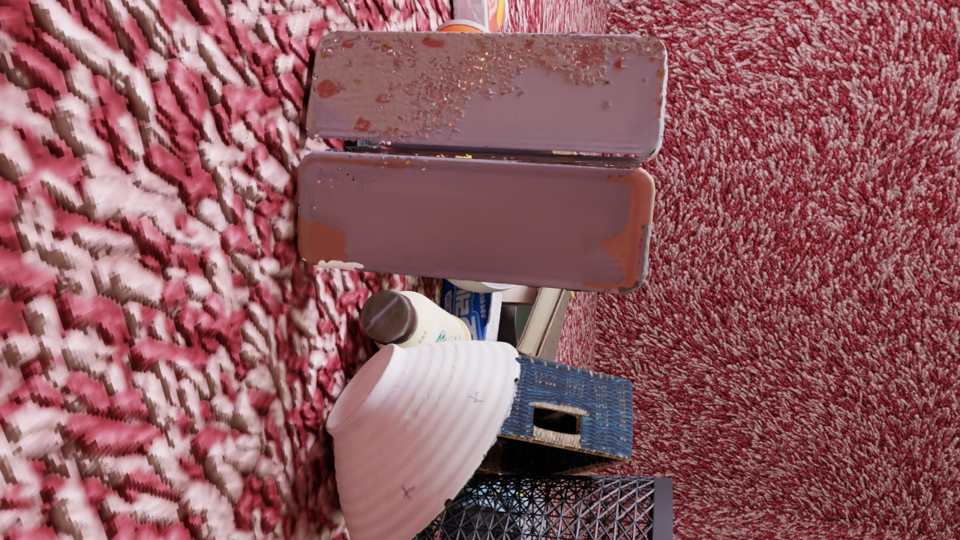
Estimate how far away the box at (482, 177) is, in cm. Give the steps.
Edges: (297, 180), (653, 180)
True span: about 21.5 cm
Apparent span = 653 - 297 = 356 px
Focal length: about 690 px
Depth = focal length * true span / apparent span = 690 * 21.5 / 356 = 41.7 cm
